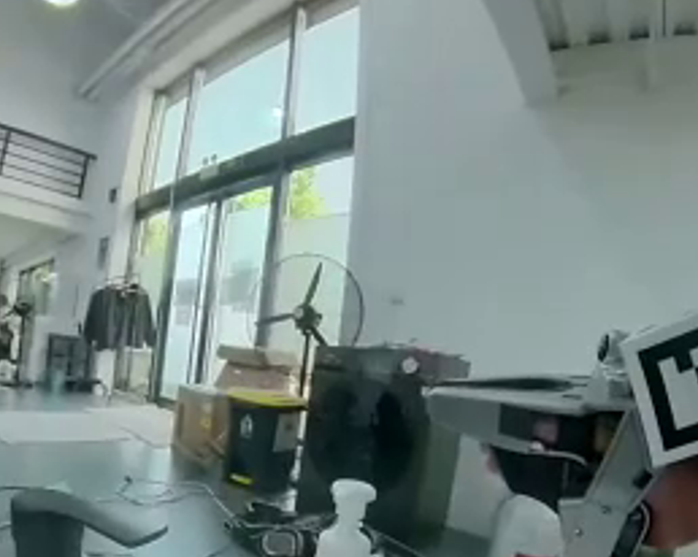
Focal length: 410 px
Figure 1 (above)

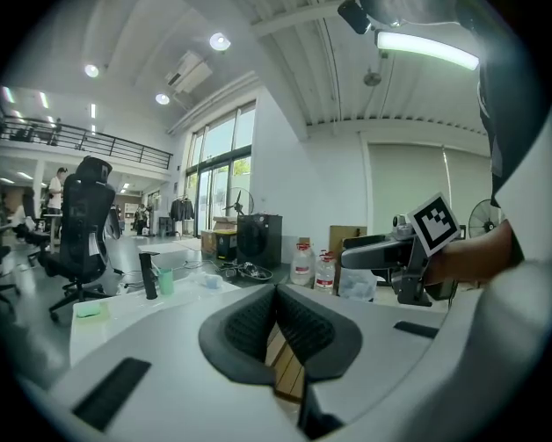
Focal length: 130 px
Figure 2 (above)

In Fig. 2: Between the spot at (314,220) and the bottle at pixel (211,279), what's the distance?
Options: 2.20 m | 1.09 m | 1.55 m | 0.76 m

2.20 m

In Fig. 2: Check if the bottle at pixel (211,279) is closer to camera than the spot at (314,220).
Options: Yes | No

Yes

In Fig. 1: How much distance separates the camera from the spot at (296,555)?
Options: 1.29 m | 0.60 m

1.29 m

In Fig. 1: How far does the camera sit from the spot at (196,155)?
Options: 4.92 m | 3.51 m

4.92 m

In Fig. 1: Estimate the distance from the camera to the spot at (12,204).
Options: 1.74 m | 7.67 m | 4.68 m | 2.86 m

4.68 m

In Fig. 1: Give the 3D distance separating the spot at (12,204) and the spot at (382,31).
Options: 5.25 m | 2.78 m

5.25 m

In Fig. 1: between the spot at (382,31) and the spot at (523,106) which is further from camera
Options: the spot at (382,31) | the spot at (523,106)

the spot at (382,31)

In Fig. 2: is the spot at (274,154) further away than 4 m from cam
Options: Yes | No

No

